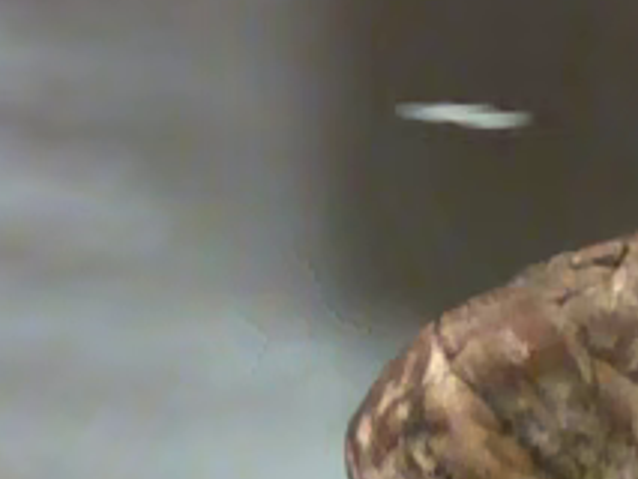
What is the depth value of the point at (238, 187)? Measure in cm. Round it. The depth is 14 cm.
I need to know if the point at (333, 288) is closer than 7 cm to the camera. Yes or no? No
Tell me how far into the scene the point at (49, 7) sits, measured from the camera. Measure in cm. Round it. Estimated at 14 cm.
How far does the point at (405, 91) lie from the point of view of this shot? Measure in cm. Round it. 13 cm, roughly.
what depth is the point at (369, 264) at
Measure in cm. Round it. That's 14 cm.
Taking 7.3 cm as the threshold, is the point at (28, 211) beyond it from the camera? Yes or no? Yes
Please tell me the depth of the point at (456, 145) as seen from the camera. Measure in cm. Round it. I'd say 13 cm.
